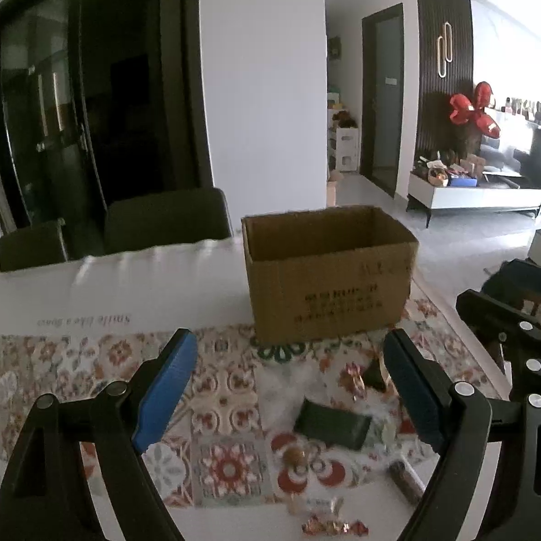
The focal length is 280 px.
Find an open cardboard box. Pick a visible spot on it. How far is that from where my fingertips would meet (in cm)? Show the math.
Where the fingertips would meet: pixel (289, 331), depth ~ 13.1 cm
Open cardboard box: pixel (330, 276), depth ~ 34.7 cm
Ahead = object depth - fingertip depth = 34.7 - 13.1 = 21.6 cm
Right of the fingertips ~ 5.1 cm
Down from the fingertips ~ -1.1 cm
Total distance = sqrt(ahead**2 + right**2 + down**2) = sqrt(21.6**2 + 5.1**2 + (-1.1)**2) = 22.2 cm
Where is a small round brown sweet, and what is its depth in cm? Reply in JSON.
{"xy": [296, 457], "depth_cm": 25.4}
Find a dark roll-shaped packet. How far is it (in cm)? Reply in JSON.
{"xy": [405, 480], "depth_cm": 21.4}
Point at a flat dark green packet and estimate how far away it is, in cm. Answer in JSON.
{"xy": [332, 425], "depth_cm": 29.0}
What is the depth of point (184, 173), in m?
1.425
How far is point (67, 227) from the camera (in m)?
1.376
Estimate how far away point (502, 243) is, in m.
2.014
